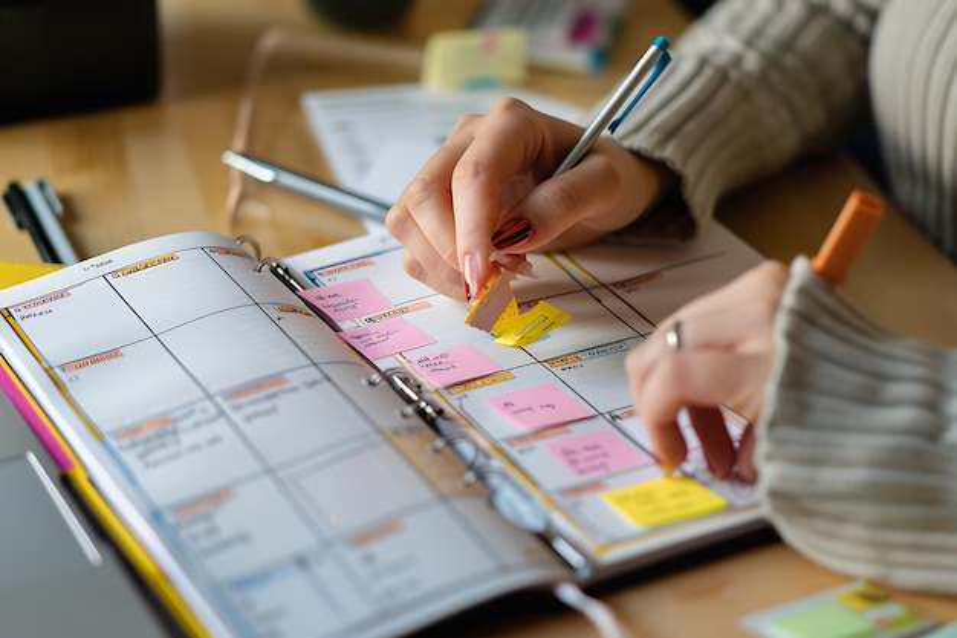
The extra depth of the silver pen at (308, 187) over the pink sticky note at (540, 407) is 169mm.
The vector from the silver pen at (308, 187) to the surface at (60, 282) has a length of 154mm.
The yellow sticky note at (665, 501) lies at roughly 613mm from the camera.
